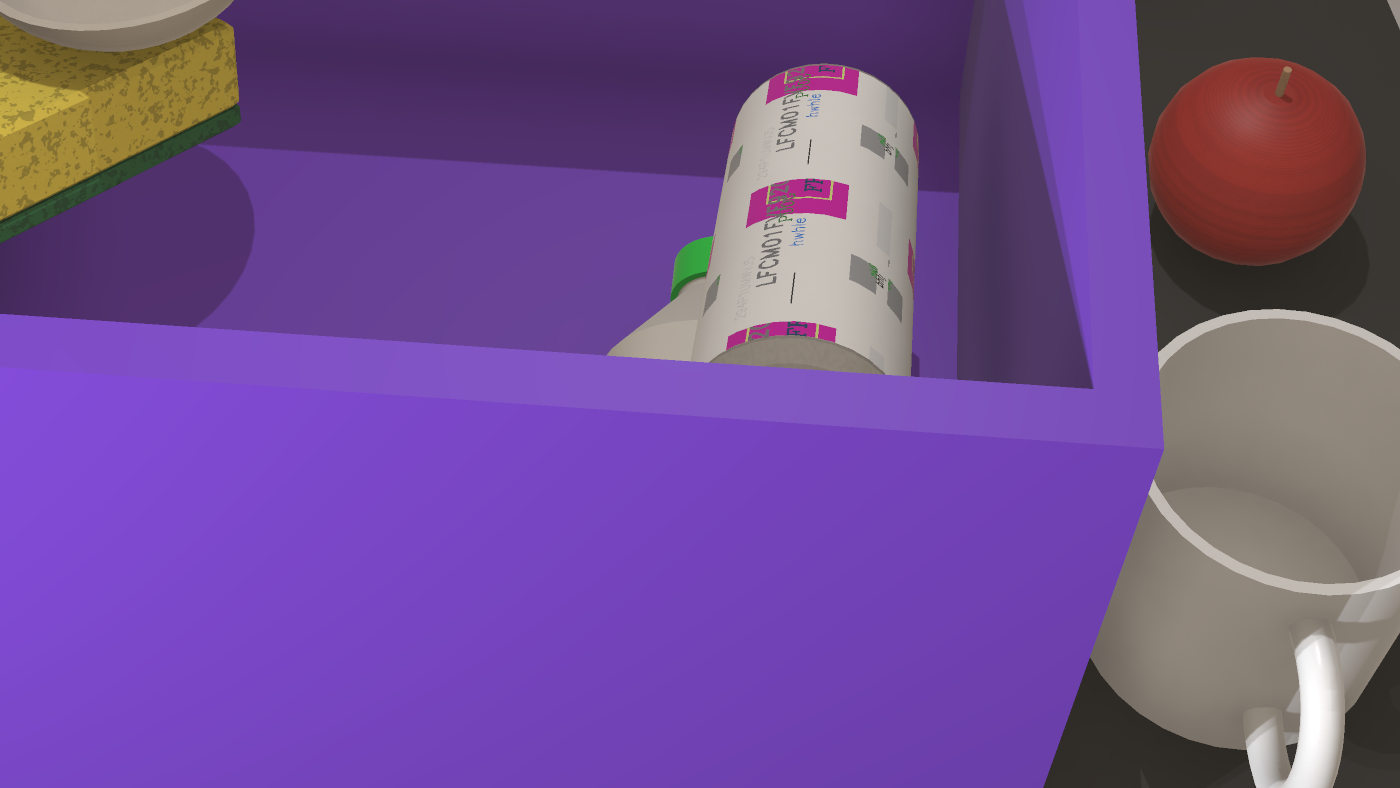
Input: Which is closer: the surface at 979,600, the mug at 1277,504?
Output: surface at 979,600
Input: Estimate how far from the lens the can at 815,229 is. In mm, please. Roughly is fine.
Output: 462
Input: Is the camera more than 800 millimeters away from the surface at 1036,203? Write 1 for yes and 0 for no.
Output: 0
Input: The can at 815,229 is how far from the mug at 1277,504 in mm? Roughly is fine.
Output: 181
